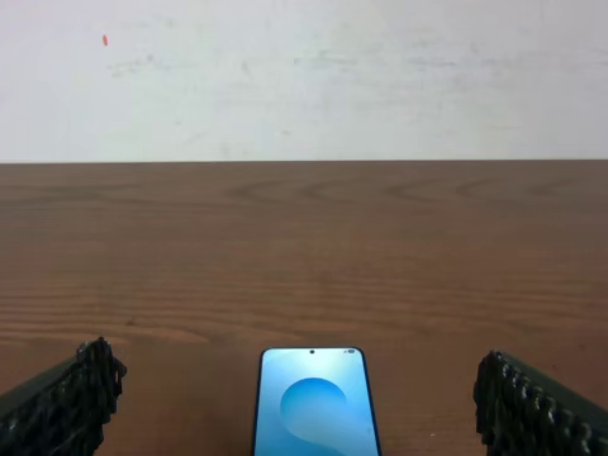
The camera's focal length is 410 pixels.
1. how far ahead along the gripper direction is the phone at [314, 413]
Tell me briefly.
Approximately 110 millimetres.
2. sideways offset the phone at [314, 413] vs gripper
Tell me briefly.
11 millimetres to the right or so.
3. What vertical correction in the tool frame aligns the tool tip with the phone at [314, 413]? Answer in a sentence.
The phone at [314, 413] is 146 millimetres down.
